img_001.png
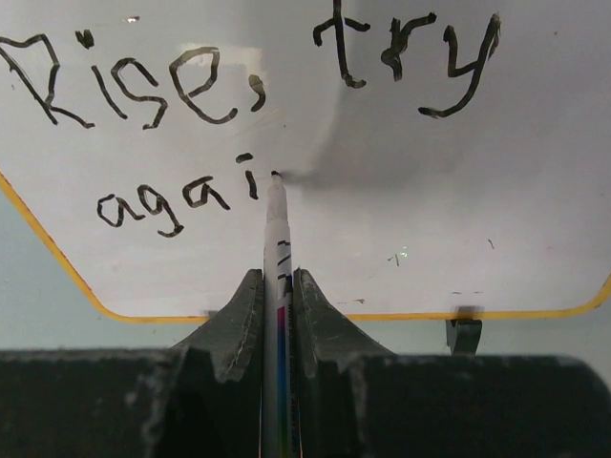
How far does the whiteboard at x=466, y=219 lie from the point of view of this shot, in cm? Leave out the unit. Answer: 19
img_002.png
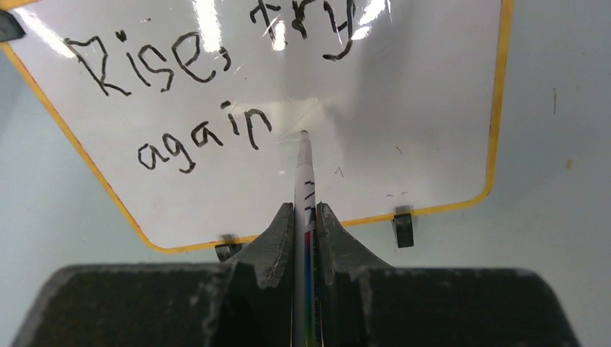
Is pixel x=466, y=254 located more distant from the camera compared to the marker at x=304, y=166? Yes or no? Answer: Yes.
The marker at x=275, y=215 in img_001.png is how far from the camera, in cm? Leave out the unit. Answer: 16
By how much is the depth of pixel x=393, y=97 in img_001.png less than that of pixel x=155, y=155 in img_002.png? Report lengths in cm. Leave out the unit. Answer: 8
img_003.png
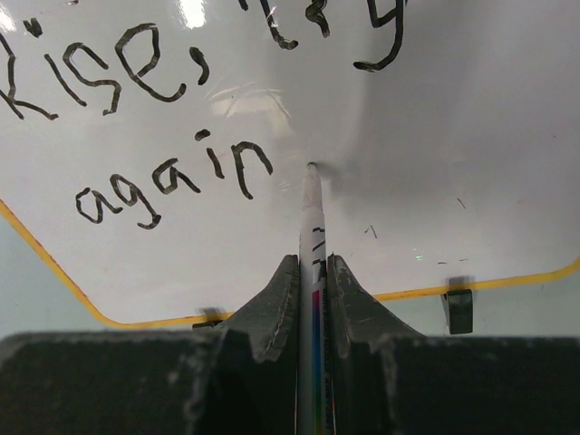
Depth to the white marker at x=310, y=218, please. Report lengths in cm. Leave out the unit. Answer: 15
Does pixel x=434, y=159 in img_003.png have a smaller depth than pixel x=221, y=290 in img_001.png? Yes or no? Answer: Yes.
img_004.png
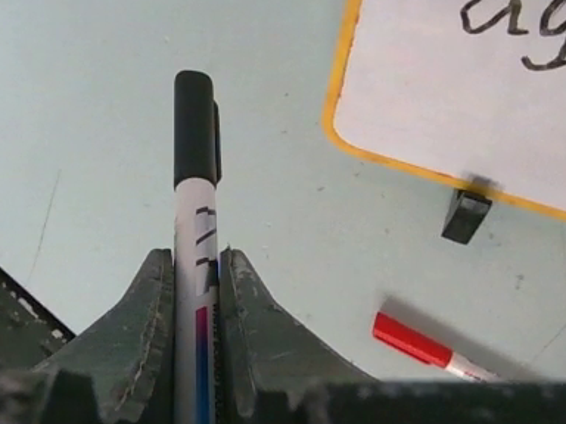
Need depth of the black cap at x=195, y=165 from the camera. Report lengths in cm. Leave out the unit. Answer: 16
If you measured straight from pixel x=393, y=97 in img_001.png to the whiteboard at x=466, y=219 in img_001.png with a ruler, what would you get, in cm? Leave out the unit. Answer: 7
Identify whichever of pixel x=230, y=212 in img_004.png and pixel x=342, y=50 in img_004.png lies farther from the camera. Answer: pixel x=230, y=212 in img_004.png
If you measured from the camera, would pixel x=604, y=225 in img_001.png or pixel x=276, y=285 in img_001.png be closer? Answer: pixel x=276, y=285 in img_001.png
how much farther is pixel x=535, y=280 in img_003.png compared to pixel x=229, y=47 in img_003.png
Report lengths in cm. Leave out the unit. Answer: 6
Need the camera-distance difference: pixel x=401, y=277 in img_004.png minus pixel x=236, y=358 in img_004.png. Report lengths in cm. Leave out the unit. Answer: 26
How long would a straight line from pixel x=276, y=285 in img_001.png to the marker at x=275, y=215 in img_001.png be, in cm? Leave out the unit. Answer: 4
